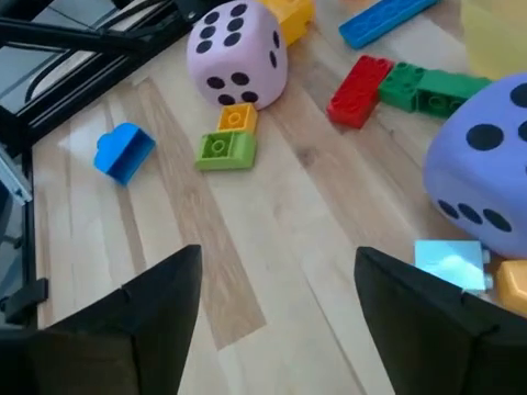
> Reading the picture upward from its lower edge, which comes last, the large pink foam die at pixel (236,49) or the larger lilac-purple die at pixel (512,165)?
the large pink foam die
> Does nudging the red brick at pixel (358,89) on its right side, as the camera sees it, move it closer or farther, relative to the large pink foam die at pixel (236,49)?
closer
> In standard pixel coordinates, does the red brick at pixel (358,89) have a smaller x-coordinate than the larger lilac-purple die at pixel (512,165)?
yes
> To set a cup at the far right of the pair in the image, next to which object should it go, the larger lilac-purple die at pixel (512,165) or the large pink foam die at pixel (236,49)?
the larger lilac-purple die
> Pushing a blind up over this picture from the bottom, which disappears first: the red brick at pixel (358,89) or the larger lilac-purple die at pixel (512,165)?
the larger lilac-purple die
